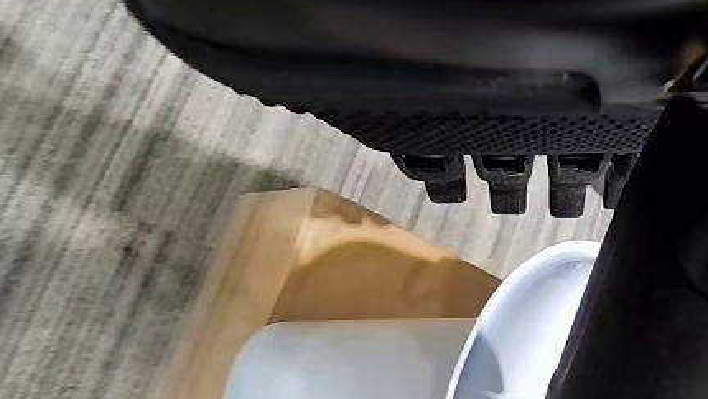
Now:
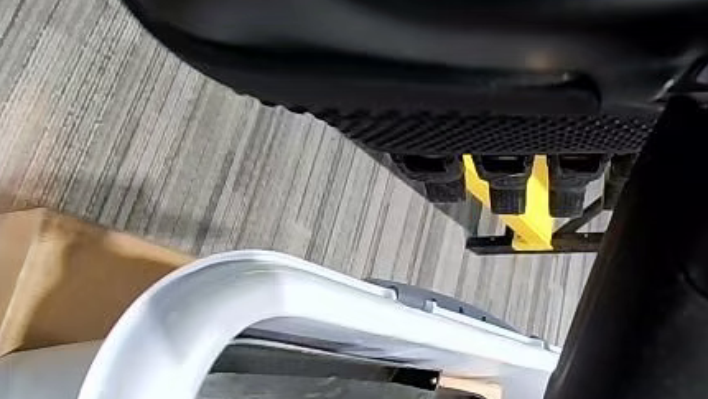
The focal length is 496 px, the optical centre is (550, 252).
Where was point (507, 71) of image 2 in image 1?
on the gripper
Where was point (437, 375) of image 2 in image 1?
hidden
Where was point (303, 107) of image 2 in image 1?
on the gripper
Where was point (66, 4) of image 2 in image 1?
hidden
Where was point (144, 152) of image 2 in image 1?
hidden
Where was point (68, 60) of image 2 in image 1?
hidden
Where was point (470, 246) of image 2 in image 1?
hidden
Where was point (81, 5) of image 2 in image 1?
hidden
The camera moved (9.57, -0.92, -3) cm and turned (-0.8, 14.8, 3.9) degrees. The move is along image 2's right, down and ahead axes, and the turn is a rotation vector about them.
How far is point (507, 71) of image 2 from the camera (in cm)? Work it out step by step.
Match in image 1: it moves with the camera, so can't triangulate
Depth ≈ 6.0 cm
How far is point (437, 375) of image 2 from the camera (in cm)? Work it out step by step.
Match in image 1: hidden, so can't triangulate
Depth ≈ 38.7 cm
